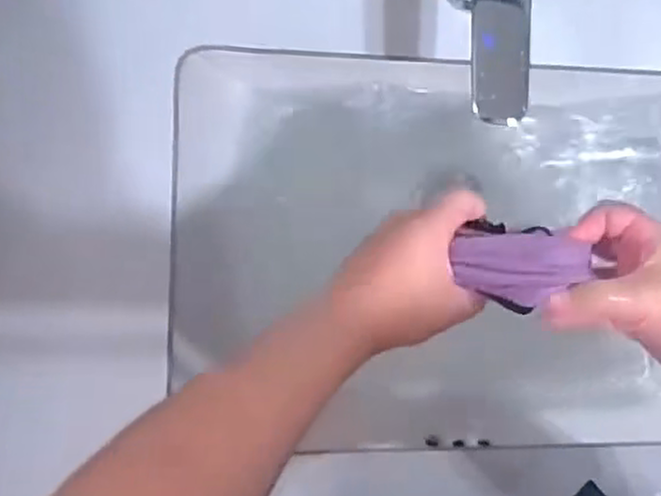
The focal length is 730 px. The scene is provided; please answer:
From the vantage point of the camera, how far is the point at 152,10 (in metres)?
0.573

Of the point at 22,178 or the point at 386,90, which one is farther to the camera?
the point at 386,90

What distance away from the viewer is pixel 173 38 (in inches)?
22.62

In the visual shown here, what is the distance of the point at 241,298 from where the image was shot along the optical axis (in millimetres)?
680

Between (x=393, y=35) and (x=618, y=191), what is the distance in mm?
251

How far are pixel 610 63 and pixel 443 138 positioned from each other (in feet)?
0.536

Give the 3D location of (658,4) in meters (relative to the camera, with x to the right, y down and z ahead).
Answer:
(0.270, -0.202, 0.565)

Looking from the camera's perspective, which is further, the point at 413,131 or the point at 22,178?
the point at 413,131

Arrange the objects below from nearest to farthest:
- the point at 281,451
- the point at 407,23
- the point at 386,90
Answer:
the point at 281,451 < the point at 407,23 < the point at 386,90

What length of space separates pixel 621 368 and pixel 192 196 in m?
0.404

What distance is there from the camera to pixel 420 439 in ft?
1.919

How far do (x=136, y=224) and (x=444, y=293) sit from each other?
24.4 cm

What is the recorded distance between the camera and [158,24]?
573mm

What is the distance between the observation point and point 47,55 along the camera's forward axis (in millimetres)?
573

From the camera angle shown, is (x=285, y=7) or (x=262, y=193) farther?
(x=262, y=193)

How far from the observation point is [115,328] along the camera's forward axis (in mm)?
568

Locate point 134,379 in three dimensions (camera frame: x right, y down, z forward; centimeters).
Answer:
(-13.8, 9.6, 56.4)

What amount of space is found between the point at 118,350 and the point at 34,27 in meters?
0.239

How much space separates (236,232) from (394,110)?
17.9 centimetres

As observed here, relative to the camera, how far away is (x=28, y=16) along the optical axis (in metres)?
0.572

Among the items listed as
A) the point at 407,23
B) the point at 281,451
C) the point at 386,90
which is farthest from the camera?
the point at 386,90

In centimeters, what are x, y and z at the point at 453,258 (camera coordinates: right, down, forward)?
(7.9, 0.7, 45.7)

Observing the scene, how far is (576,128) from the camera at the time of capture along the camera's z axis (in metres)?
0.658
